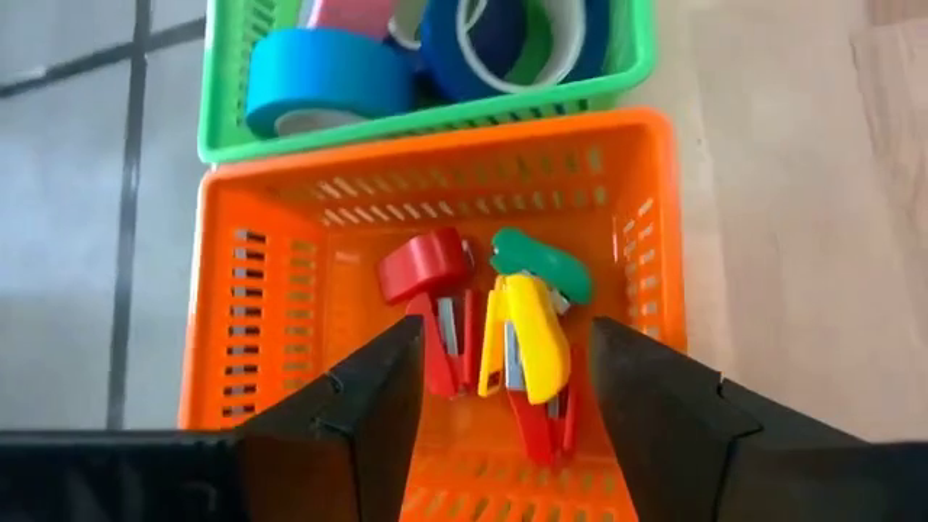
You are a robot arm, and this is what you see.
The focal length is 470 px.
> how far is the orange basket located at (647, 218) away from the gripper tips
0.053 metres
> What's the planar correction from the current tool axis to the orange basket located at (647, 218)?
0.039 metres to the right / 0.024 metres up
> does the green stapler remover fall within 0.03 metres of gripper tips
no
